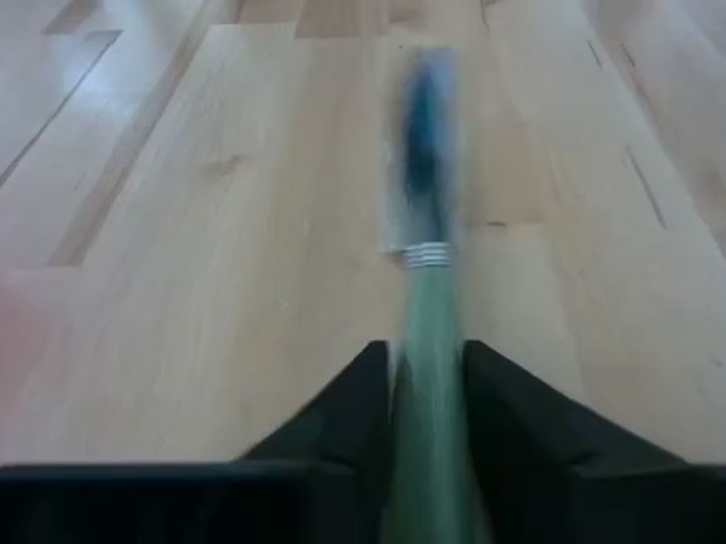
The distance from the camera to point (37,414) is 4in.
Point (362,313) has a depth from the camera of 4in.
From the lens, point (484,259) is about 5in away.
